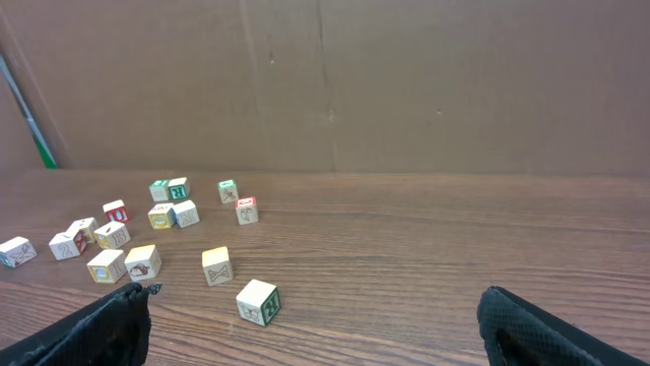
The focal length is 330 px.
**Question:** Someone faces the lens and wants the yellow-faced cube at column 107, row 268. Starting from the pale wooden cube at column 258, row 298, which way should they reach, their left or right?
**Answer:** Right

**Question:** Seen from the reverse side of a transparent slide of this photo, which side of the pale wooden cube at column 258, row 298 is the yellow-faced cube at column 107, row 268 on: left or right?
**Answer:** Right

